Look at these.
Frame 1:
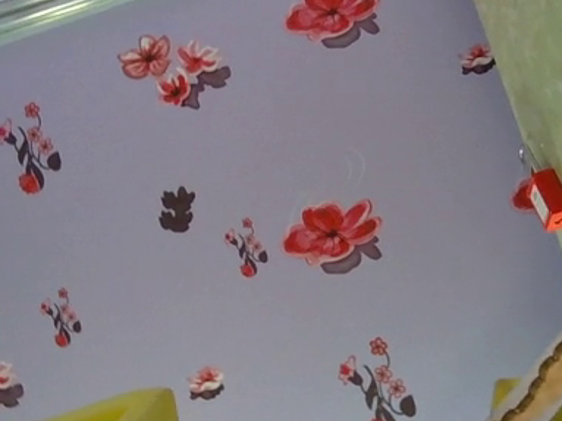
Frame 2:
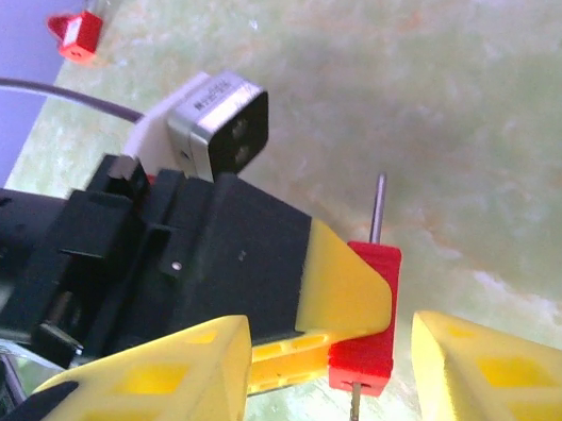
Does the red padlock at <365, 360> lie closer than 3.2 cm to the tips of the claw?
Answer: no
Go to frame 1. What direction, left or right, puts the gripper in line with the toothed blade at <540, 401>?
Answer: It's right for the toothed blade at <540, 401>.
